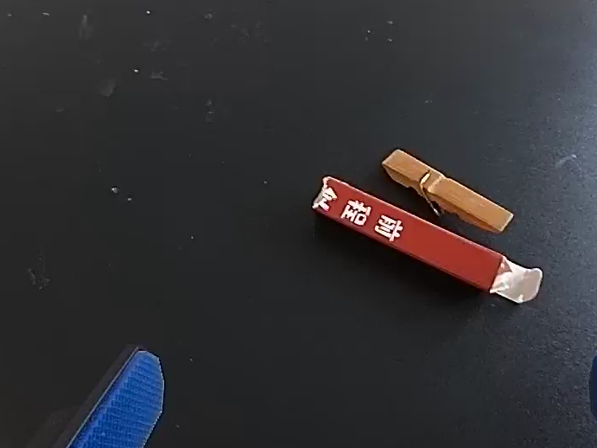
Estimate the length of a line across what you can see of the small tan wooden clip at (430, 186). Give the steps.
True span ≈ 5.9 cm
Edges: (383, 159), (503, 228)
Apparent span = √((503 − 383)² + (228 − 159)²) = 138 px
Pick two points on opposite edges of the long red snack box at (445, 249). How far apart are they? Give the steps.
True span ≈ 9.7 cm
Edges: (318, 192), (536, 291)
Apparent span = √((536 − 318)² + (291 − 192)²) = 239 px
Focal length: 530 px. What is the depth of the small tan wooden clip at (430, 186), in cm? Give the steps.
Depth = focal length × true span ÷ apparent span = 530 × 5.9 ÷ 138 = 22.7 cm
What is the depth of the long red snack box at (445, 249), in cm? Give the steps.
Depth = focal length × true span ÷ apparent span = 530 × 9.7 ÷ 239 = 21.5 cm
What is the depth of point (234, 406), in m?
0.173
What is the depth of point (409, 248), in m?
0.201
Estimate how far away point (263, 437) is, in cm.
16.9
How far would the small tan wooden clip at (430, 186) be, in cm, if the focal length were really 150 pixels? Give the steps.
Depth = focal length × true span ÷ apparent span = 150 × 5.9 ÷ 138 = 6.4 cm
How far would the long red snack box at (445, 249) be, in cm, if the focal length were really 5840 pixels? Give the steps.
Depth = focal length × true span ÷ apparent span = 5840 × 9.7 ÷ 239 = 237.0 cm
